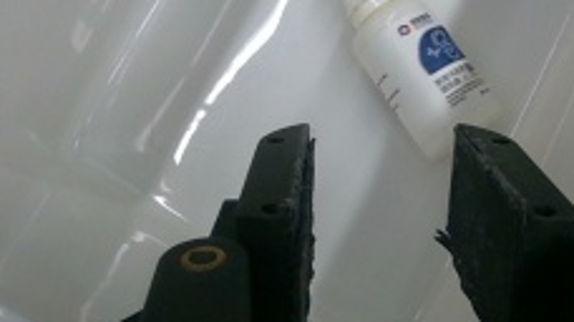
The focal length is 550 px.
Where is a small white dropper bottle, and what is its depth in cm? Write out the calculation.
Position in the image: (419, 64)
Edge pixels: (367, 72), (439, 22)
Apparent size = sqrt((439 - 367)^2 + (72 - 22)^2) = 88 px
Physical size: about 3.3 cm
Depth = focal length * physical size / apparent size = 550 * 3.3 / 88 = 20.6 cm
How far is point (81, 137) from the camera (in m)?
0.213
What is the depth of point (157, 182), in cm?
21.0
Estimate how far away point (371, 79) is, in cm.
21.5
